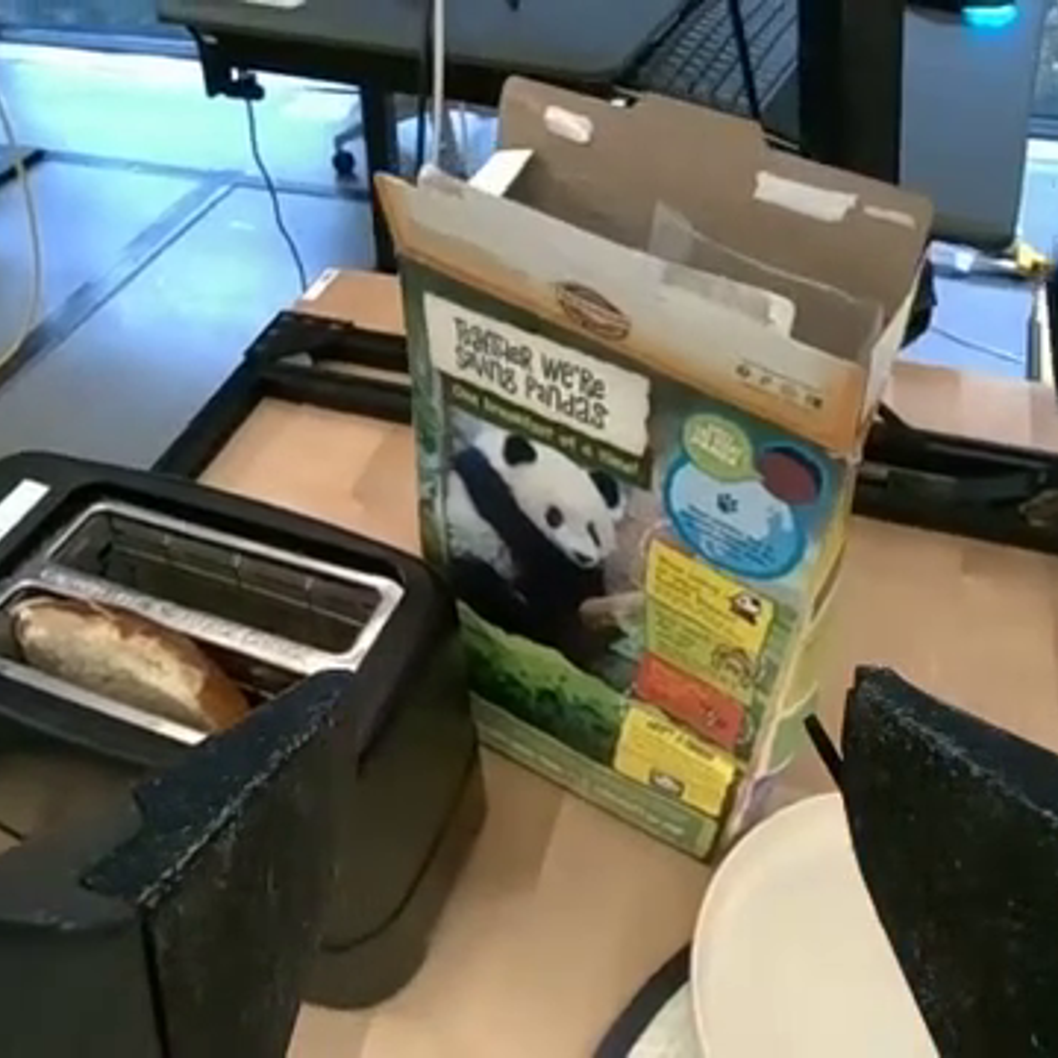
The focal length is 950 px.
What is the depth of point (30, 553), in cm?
36.6
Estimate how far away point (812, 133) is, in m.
0.500
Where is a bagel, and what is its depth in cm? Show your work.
Location: (124, 662)
Edge pixels: (112, 701), (146, 619)
Span in the image = √((146 − 112)² + (701 − 619)²) = 89 px
True span ≈ 2.9 cm
Distance from the camera = focal length × true span ÷ span in the image = 950 × 2.9 ÷ 89 = 31.0 cm
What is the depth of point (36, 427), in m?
1.990
